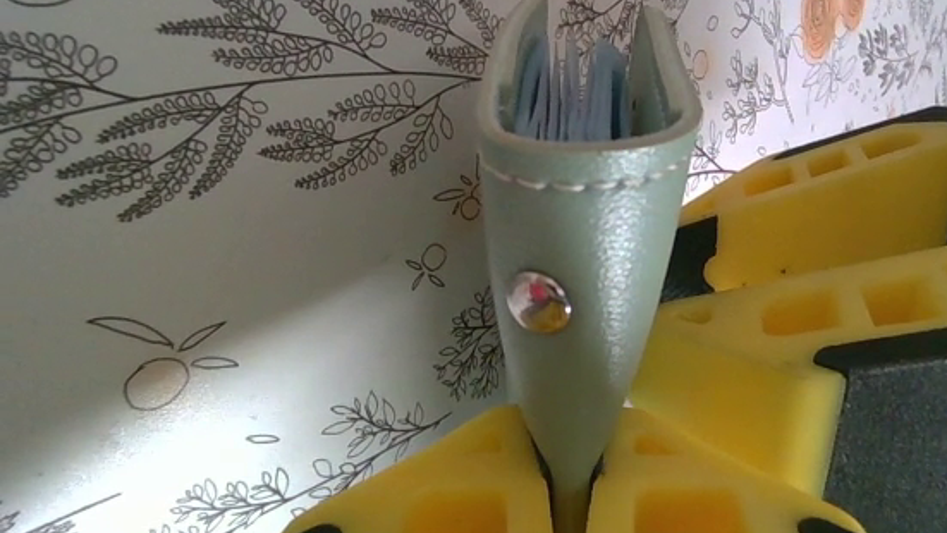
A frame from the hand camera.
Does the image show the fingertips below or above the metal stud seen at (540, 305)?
below
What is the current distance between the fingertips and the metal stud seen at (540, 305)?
39 mm
